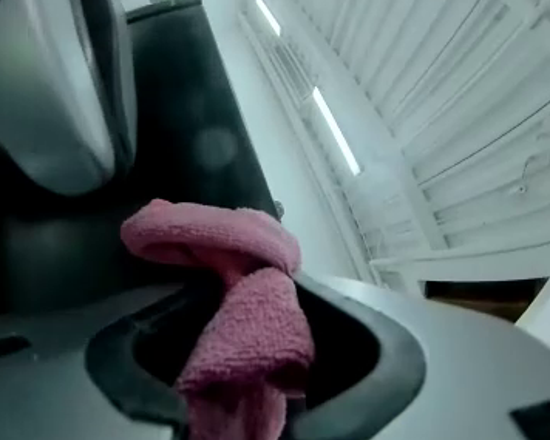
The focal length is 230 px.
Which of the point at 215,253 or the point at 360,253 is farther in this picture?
the point at 360,253

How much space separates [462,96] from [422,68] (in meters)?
0.43

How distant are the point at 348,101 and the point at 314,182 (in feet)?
5.42

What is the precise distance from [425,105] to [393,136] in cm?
58.2

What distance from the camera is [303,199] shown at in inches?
149.45

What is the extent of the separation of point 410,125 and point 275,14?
9.765ft

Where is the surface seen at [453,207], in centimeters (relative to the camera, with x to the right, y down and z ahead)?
(161.9, -3.6, 189.4)

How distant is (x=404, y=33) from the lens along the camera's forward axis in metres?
1.47

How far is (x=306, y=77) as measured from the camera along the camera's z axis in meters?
3.14

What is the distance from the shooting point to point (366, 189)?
318.0 cm

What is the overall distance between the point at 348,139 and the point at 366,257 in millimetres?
1807

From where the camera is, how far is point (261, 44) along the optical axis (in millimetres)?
3751

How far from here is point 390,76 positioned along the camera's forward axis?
6.197ft

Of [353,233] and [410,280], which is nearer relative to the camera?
[410,280]

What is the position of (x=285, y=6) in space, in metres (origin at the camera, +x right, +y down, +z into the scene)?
(0.232, -3.176, 2.595)

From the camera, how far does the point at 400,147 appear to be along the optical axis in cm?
223.2

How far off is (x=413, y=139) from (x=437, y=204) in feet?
2.20

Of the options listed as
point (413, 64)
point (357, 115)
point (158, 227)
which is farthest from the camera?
point (357, 115)

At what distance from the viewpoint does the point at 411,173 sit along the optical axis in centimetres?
221.8

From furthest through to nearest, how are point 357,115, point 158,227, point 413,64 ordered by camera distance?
point 357,115 > point 413,64 > point 158,227

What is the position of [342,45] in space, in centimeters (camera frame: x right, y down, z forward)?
(87.4, -204.4, 226.0)

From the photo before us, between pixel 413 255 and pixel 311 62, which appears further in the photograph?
pixel 311 62

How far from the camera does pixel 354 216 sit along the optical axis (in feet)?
12.45
